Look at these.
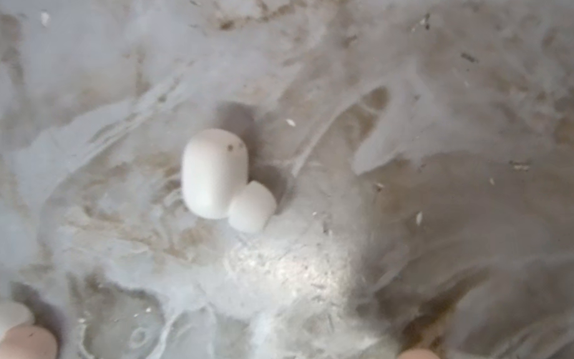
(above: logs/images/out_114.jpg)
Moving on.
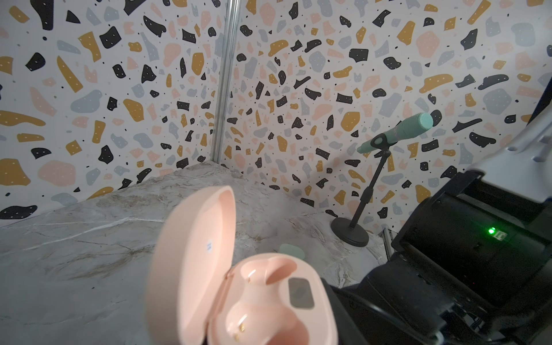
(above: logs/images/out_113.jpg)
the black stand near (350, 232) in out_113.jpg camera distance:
58.6 cm
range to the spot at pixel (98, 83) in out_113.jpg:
41.3 cm
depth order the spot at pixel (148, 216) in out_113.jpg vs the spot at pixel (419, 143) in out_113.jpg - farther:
The spot at pixel (419, 143) in out_113.jpg
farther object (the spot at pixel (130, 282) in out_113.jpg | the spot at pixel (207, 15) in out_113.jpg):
The spot at pixel (207, 15) in out_113.jpg
